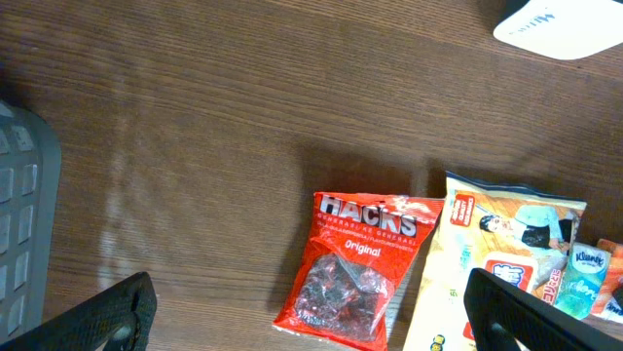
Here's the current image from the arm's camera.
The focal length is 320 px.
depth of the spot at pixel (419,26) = 28.3 cm
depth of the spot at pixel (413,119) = 29.6 cm
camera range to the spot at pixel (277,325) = 29.8 cm
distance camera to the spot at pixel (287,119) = 28.6 cm
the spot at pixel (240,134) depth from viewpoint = 28.5 cm
